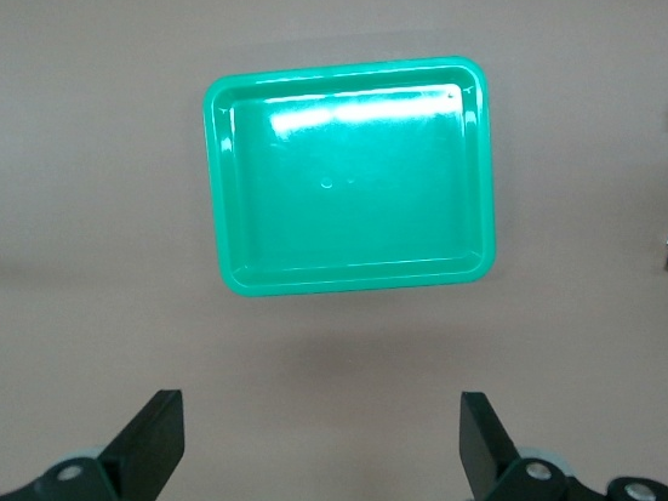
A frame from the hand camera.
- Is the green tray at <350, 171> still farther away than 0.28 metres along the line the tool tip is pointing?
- yep
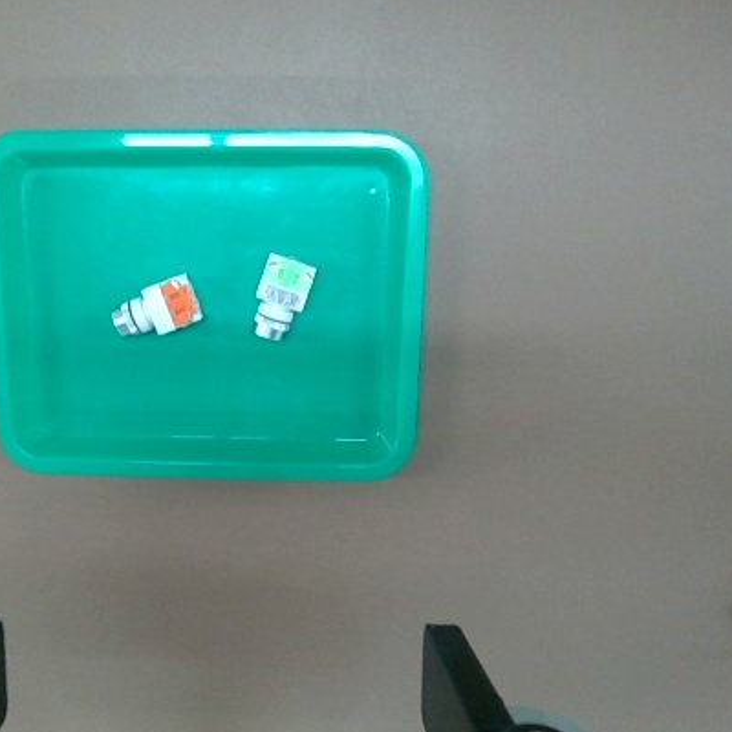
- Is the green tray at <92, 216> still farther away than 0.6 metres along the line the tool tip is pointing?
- nope
